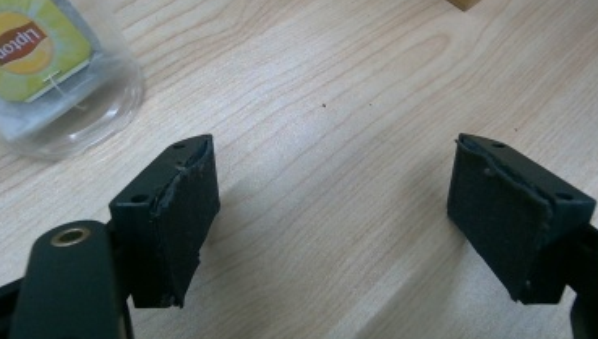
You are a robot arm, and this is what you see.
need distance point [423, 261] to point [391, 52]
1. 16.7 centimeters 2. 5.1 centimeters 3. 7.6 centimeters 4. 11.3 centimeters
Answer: 3.
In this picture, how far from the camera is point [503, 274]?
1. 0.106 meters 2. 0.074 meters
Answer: 2.
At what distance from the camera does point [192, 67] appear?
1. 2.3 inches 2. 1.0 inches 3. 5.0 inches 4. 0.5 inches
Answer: 3.
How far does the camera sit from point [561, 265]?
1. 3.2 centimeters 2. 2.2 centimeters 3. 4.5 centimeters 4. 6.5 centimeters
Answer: 4.
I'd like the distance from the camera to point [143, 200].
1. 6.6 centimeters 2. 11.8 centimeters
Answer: 1.
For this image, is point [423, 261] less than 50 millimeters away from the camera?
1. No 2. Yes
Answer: 1.
